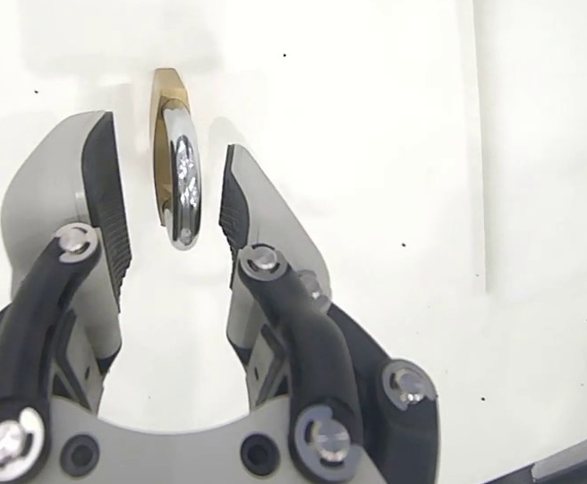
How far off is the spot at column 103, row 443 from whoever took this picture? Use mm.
Around 62 mm.
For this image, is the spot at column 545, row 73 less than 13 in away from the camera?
Yes.
